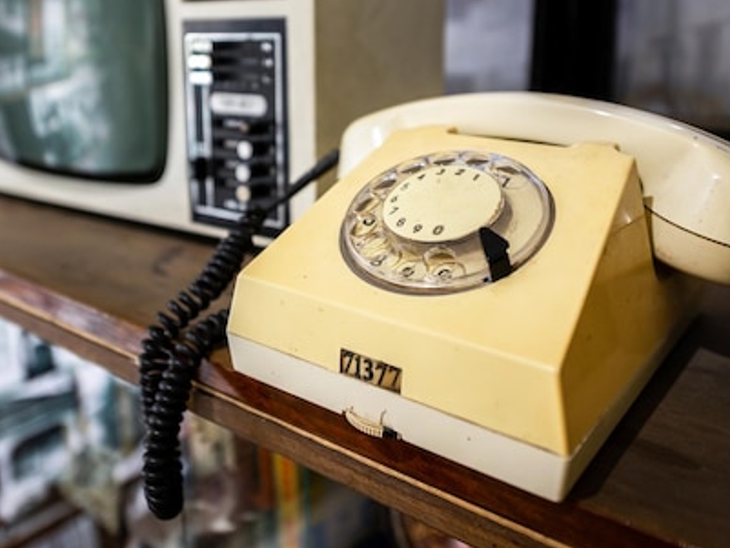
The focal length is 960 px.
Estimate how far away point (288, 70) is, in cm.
56.5
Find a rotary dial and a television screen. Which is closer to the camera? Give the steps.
Rotary dial: pixel (446, 223), depth ≈ 41.5 cm
Television screen: pixel (70, 42), depth ≈ 68.0 cm
Comparison: 41.5 < 68.0
Closer: rotary dial
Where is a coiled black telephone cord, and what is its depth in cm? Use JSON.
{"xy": [192, 348], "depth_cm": 45.7}
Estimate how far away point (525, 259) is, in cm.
39.1
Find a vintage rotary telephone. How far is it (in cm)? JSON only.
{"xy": [505, 274], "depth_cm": 38.7}
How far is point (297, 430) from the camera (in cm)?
42.0
